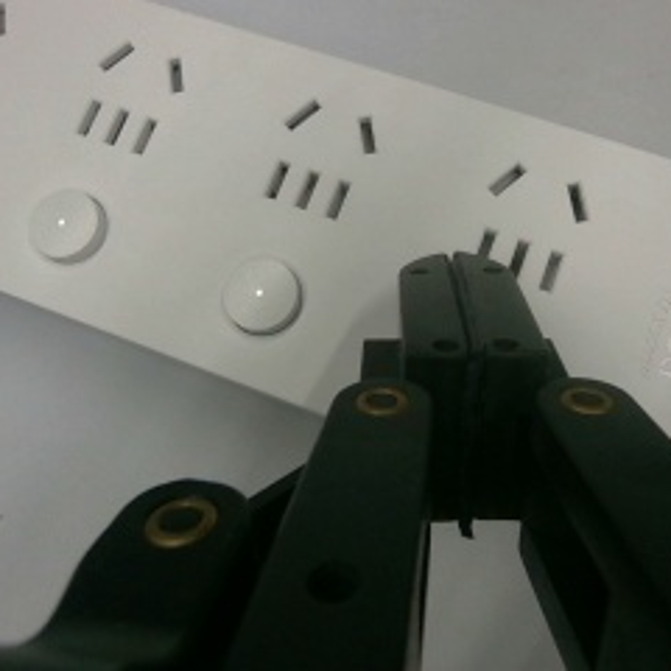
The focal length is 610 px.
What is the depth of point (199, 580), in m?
0.054
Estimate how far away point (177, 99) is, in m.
0.123
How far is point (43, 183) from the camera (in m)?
0.122
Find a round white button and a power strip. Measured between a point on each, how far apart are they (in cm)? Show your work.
Round white button: pixel (261, 292), depth ≈ 11.4 cm
Power strip: pixel (180, 177), depth ≈ 12.0 cm
Gap in the image plane ≈ 2.9 cm
Depth gap = 12.0 - 11.4 = 0.6 cm
Total distance = sqrt(gap in the image plane^2 + depth gap^2) = sqrt(2.9^2 + 0.6^2) = 3.0 cm
